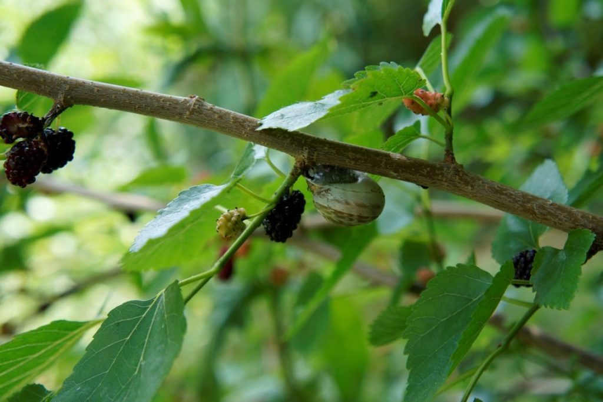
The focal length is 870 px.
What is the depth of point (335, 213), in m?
0.27
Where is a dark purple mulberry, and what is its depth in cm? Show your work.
Position in the image: (284, 217)
Opposite edges: (270, 239), (301, 192)
Size in the image = √((301 − 270)² + (239 − 192)²) = 56 px
Physical size ≈ 1.8 cm
Depth = focal length × physical size / size in the image = 870 × 1.8 / 56 = 28.0 cm
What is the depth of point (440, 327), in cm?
27.1
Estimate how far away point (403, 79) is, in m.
0.25
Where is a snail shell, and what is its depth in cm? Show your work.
Position in the image: (345, 195)
Opposite edges: (305, 177), (381, 210)
Size in the image = √((381 − 305)² + (210 − 177)²) = 83 px
Physical size ≈ 2.5 cm
Depth = focal length × physical size / size in the image = 870 × 2.5 / 83 = 26.2 cm
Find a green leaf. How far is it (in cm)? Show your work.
Position in the image: (350, 98)
Opposite edges: (258, 128), (418, 73)
Size in the image = √((418 − 258)² + (128 − 73)²) = 169 px
Physical size ≈ 4.8 cm
Depth = focal length × physical size / size in the image = 870 × 4.8 / 169 = 24.7 cm
